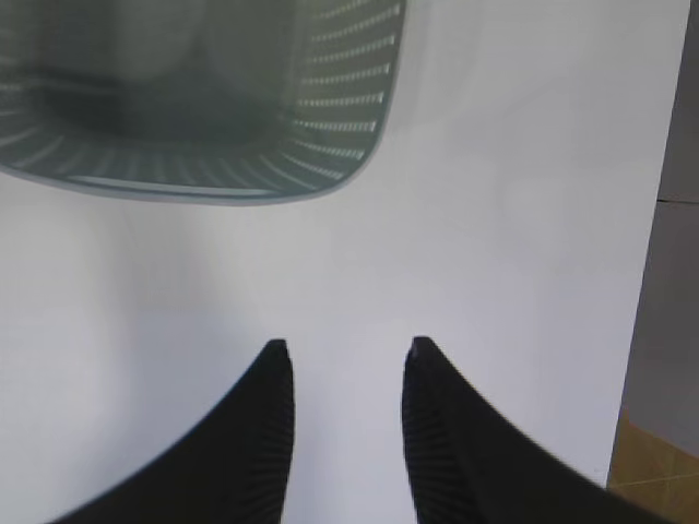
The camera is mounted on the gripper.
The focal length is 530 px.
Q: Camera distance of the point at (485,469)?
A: 7.0 cm
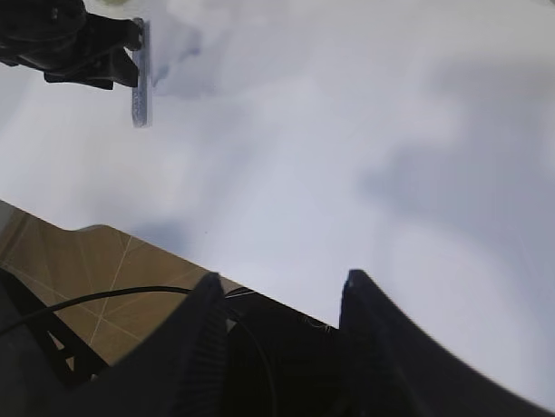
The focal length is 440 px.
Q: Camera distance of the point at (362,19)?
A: 43.1 cm
